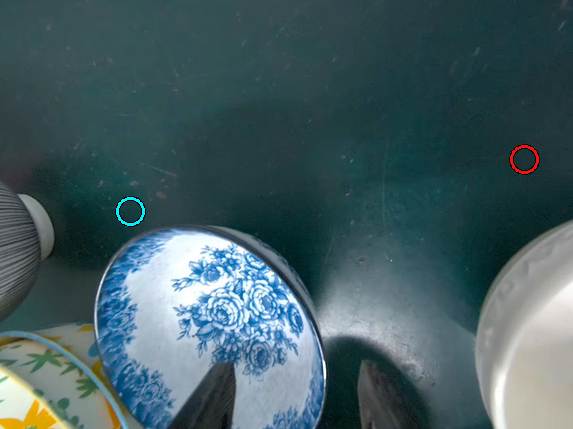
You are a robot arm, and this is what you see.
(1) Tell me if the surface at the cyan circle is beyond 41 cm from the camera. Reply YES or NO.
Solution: NO
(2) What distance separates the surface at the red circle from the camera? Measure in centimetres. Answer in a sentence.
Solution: The surface at the red circle sits about 13.3 cm away.
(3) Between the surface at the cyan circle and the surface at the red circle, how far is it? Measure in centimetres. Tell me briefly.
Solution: About 22.7 cm, straight-line.
